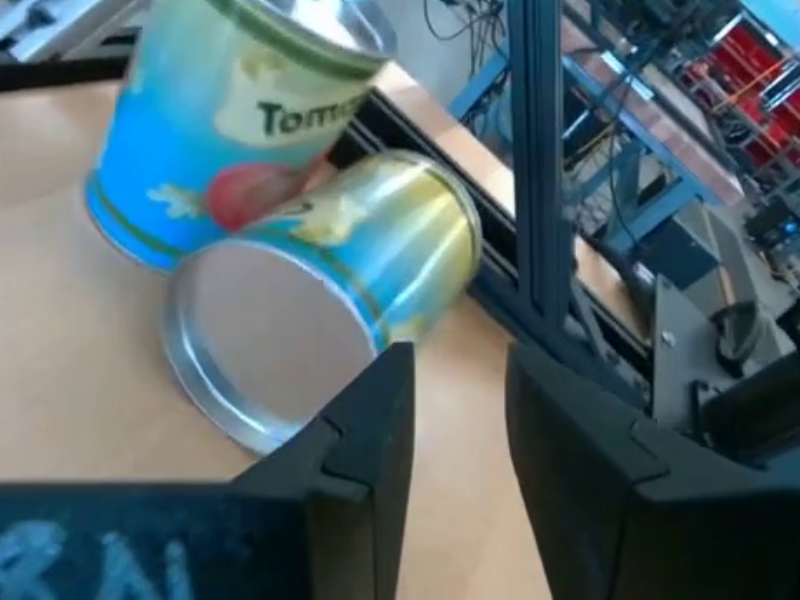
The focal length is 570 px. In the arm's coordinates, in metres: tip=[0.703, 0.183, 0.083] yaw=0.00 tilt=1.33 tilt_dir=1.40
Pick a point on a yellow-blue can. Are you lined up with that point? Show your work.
Yellow-blue can: at (320, 287)
Going straight down, the gripper lands at: (266, 556)
Gap right in the picture: about -0.025 m, ignoring height (the point only appears right of the landing spot because of the viewpoint)
Gap up in the picture: about 0.030 m
Picture right, in the arm's axes = (cos(yaw), sin(yaw)) = (cos(0.00), sin(0.00)) = (1.000, 0.000)
Picture up, in the arm's axes = (-sin(yaw), cos(yaw)) = (0.000, 1.000)
Move = gap right * picture right + gap up * picture up = -0.025 * (1.000, 0.000) + 0.030 * (0.000, 1.000) = (-0.025, 0.030) m
New position = tip + move = (0.703, 0.183) + (-0.025, 0.030) = (0.678, 0.213) m
Length of the move = sqrt((-0.025)^2 + 0.030^2) = 0.039 m
Lined up (within 0.02 m)? 0.039 >= 0.02, so no
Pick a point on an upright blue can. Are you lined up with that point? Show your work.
Upright blue can: at (226, 103)
Going straight down, the gripper lands at: (266, 556)
Gap right in the picture: about -0.064 m
Gap up in the picture: about 0.071 m
Picture right, in the arm's axes = (cos(yaw), sin(yaw)) = (cos(0.00), sin(0.00)) = (1.000, 0.000)
Picture up, in the arm's axes = (-sin(yaw), cos(yaw)) = (0.000, 1.000)
Move = gap right * picture right + gap up * picture up = -0.064 * (1.000, 0.000) + 0.071 * (0.000, 1.000) = (-0.064, 0.071) m
New position = tip + move = (0.703, 0.183) + (-0.064, 0.071) = (0.639, 0.254) m
Length of the move = sqrt((-0.064)^2 + 0.071^2) = 0.096 m
Lined up (within 0.02 m)? 0.096 >= 0.02, so no
